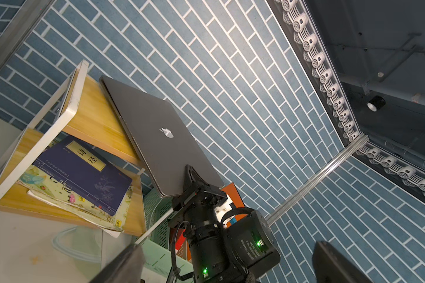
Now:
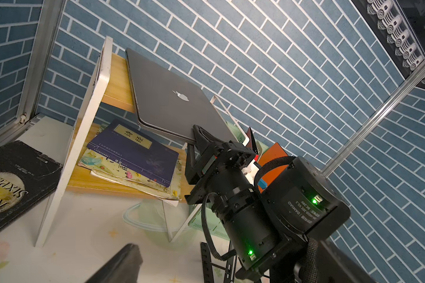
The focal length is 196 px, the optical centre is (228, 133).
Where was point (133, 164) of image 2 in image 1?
[80, 187]
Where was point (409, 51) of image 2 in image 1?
[348, 126]
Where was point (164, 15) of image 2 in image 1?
[146, 47]
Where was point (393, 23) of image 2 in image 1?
[338, 102]
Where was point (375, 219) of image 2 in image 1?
[309, 269]
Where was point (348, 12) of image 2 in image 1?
[305, 86]
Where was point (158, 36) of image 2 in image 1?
[136, 64]
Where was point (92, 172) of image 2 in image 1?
[30, 191]
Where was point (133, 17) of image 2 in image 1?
[115, 42]
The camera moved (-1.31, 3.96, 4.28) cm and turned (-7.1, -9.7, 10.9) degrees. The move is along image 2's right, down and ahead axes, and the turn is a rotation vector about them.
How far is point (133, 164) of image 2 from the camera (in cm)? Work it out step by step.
In image 1: (80, 187)
Lens distortion: small, but non-square pixels can throw off triangulation
Depth by eye ≈ 42.5 cm
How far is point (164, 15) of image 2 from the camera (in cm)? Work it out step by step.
In image 1: (146, 47)
Lens distortion: small, but non-square pixels can throw off triangulation
Depth by eye ≈ 56.6 cm
